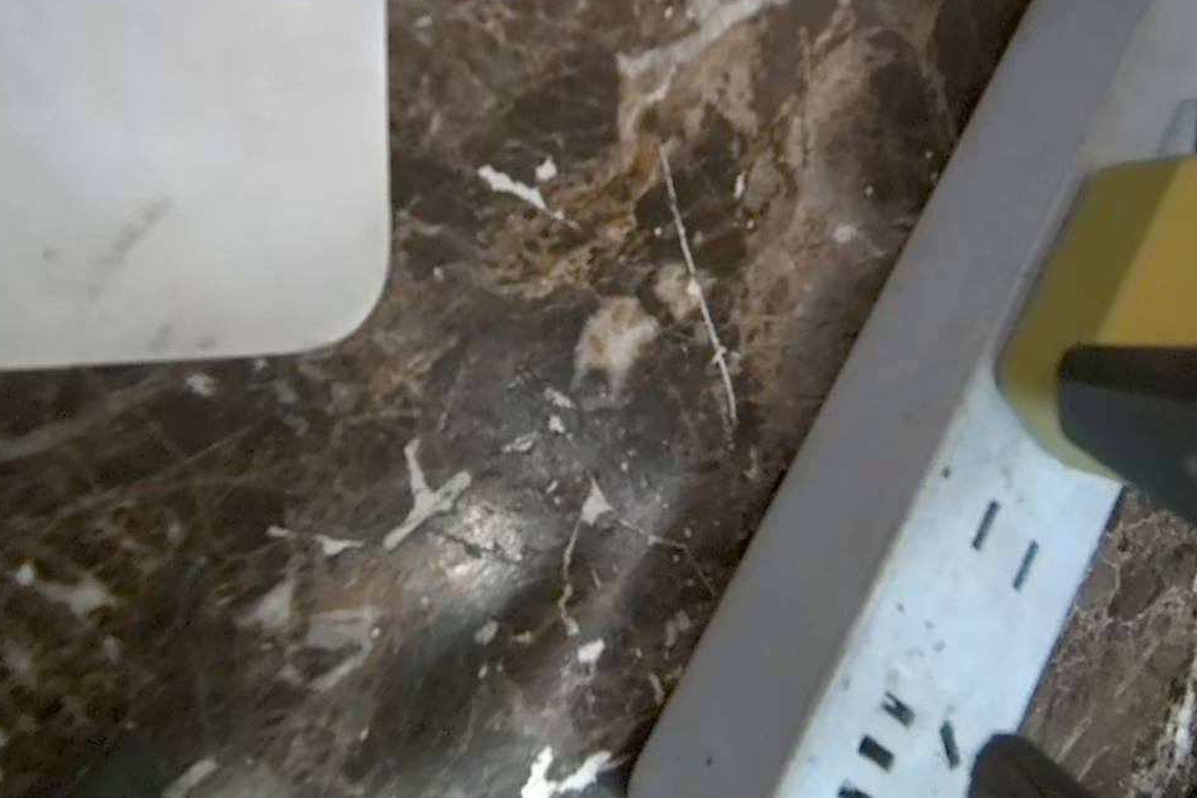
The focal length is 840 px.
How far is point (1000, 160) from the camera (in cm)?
14.4
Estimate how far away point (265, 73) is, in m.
0.087
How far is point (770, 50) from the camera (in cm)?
13.5
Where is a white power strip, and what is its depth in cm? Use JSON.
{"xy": [871, 653], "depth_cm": 11.6}
